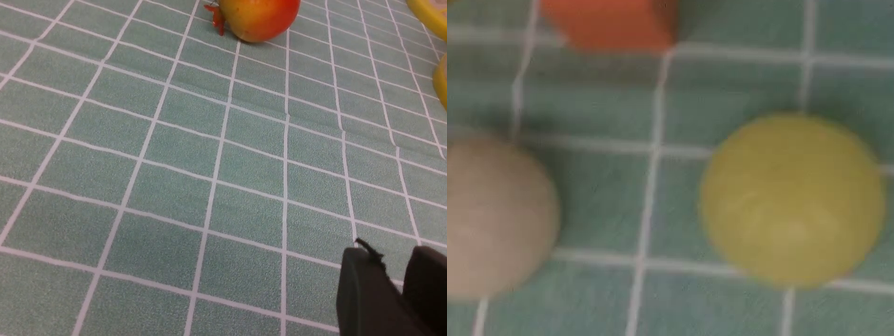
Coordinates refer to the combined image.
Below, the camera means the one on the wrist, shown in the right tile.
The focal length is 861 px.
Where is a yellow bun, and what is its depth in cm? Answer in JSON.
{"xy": [792, 198], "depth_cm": 24.2}
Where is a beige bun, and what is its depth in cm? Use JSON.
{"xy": [468, 218], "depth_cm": 25.4}
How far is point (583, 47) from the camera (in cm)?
30.1
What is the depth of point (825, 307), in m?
0.271
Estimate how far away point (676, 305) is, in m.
0.276
